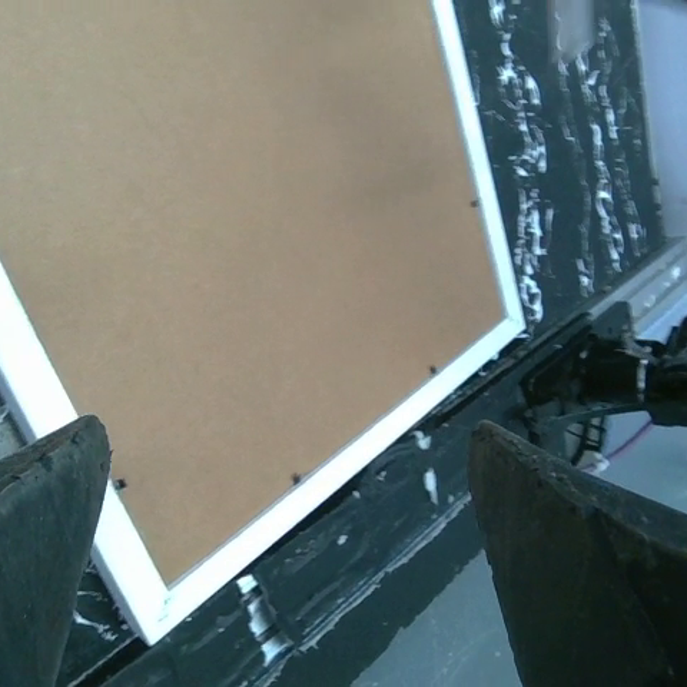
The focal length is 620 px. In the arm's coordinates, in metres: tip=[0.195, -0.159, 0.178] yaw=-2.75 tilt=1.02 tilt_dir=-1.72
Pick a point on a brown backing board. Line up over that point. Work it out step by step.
Brown backing board: at (206, 146)
Where the gripper would land: (69, 375)
Gap right in the image: about 0.066 m
Gap up in the image: about 0.106 m
Image right, in the arm's axes = (cos(yaw), sin(yaw)) = (cos(-2.75), sin(-2.75)) = (-0.924, -0.382)
Image up, in the arm's axes = (-sin(yaw), cos(yaw)) = (0.382, -0.924)
Move = gap right * image right + gap up * image up = 0.066 * (-0.924, -0.382) + 0.106 * (0.382, -0.924) = (-0.020, -0.123) m
New position = tip + move = (0.195, -0.159) + (-0.020, -0.123) = (0.175, -0.282) m
Distance to move = sqrt((-0.020)^2 + (-0.123)^2) = 0.125 m
Already lined up (within 0.02 m)? 0.125 >= 0.02, so no
